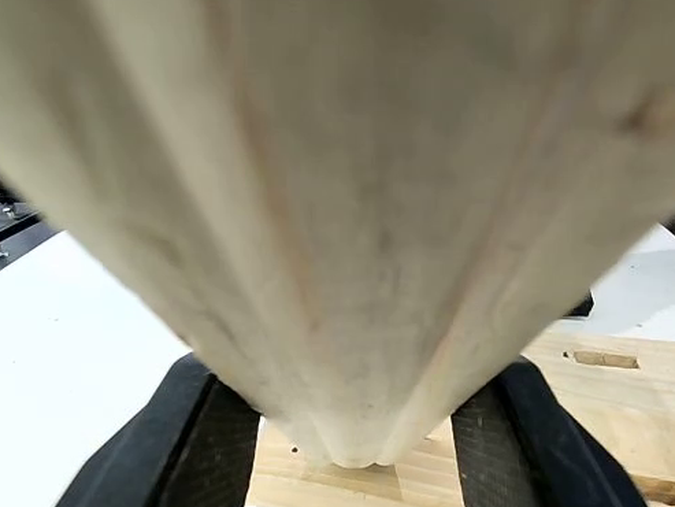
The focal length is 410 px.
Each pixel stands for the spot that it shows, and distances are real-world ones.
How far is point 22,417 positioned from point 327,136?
0.318m

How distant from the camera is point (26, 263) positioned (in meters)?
0.466

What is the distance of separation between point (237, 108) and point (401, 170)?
0.79 inches

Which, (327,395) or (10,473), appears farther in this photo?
(10,473)

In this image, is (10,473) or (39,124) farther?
(10,473)

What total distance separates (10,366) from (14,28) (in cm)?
34.7

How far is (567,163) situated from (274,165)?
1.50 inches

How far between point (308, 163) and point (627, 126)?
0.048 m

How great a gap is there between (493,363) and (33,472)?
277 millimetres

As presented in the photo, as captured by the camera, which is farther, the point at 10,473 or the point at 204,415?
the point at 10,473

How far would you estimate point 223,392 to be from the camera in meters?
0.067

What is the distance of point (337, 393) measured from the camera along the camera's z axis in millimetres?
62

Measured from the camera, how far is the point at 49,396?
28.3cm

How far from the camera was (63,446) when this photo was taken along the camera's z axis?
0.801 feet

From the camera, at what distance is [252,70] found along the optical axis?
0.162 ft

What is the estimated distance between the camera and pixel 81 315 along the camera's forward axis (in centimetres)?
36.7

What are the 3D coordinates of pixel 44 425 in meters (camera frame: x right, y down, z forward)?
(-0.182, 0.107, 0.260)

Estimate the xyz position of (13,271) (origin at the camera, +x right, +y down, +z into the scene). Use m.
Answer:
(-0.332, 0.021, 0.451)

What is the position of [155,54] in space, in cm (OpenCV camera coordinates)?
(-2.0, -2.2, 5.1)

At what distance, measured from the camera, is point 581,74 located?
0.061m

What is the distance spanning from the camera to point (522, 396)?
0.193 feet
